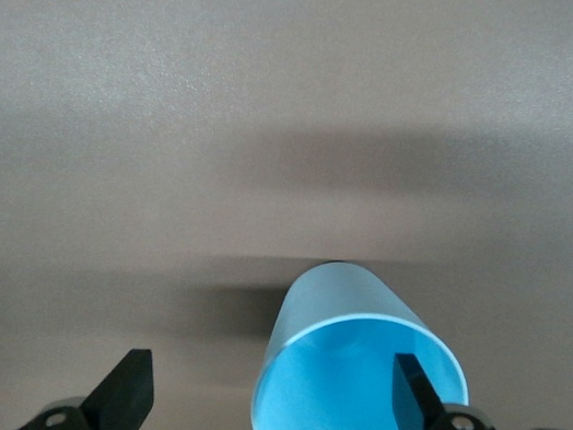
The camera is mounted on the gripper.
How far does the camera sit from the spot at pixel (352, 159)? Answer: 0.209 meters
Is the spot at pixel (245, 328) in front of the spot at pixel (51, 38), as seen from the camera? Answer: nope
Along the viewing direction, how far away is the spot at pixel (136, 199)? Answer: 0.214 meters
